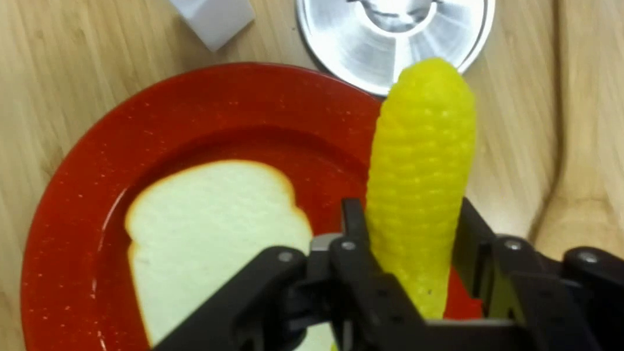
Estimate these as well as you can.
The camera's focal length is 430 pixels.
Depth to the spot at (243,106), please. (in cm) Roughly is fine. Just the number.
Answer: 25
Depth check: which is nearer the camera, the spot at (519,330) or the spot at (452,42)?
Answer: spot at (519,330)
What's the camera's distance to the spot at (351,23)? (in cm) Roughly is fine. Just the number.
Answer: 25
